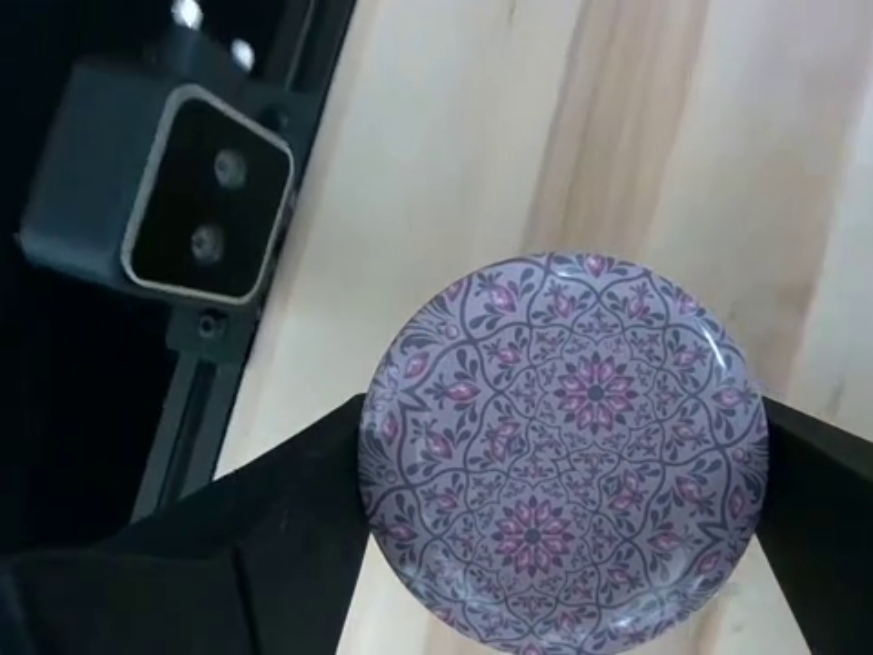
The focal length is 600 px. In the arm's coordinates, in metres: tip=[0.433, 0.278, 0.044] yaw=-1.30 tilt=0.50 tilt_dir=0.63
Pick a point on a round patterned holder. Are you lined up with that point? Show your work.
Round patterned holder: at (564, 435)
Where the gripper would land: (568, 426)
Error right in the image ≈ 0.002 m
Error up in the image ≈ 0.000 m
Image right, in the arm's axes = (cos(yaw), sin(yaw)) = (cos(-1.30), sin(-1.30)) = (0.267, -0.964)
Image up, in the arm's axes = (-sin(yaw), cos(yaw)) = (0.964, 0.267)
Move = error right * image right + error up * image up = 0.002 * (0.267, -0.964) + 0.000 * (0.964, 0.267) = (0.001, -0.002) m
Goal = tip + move = (0.433, 0.278) + (0.001, -0.002) = (0.434, 0.276) m
Distance to move = sqrt(0.001^2 + (-0.002)^2) = 0.002 m
Lined up (within 0.02 m)? 0.002 < 0.02, so yes
